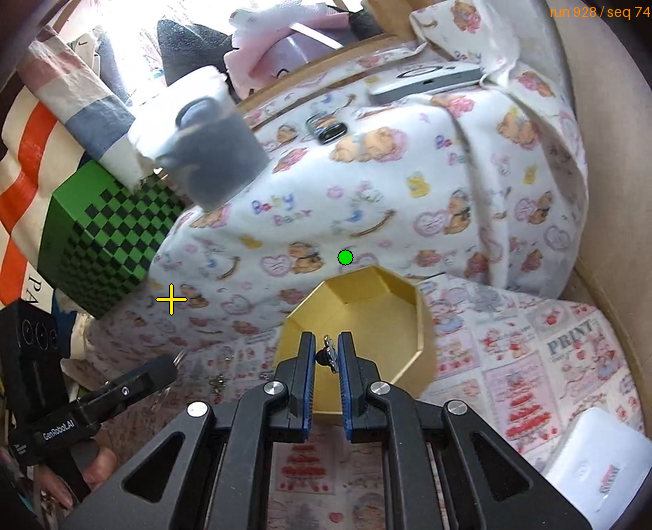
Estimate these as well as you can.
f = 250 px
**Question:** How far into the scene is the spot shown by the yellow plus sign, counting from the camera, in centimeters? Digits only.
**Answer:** 24.4

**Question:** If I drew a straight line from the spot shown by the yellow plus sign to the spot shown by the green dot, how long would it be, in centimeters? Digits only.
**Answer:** 19.9

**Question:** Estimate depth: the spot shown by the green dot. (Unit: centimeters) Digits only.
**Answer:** 21.2

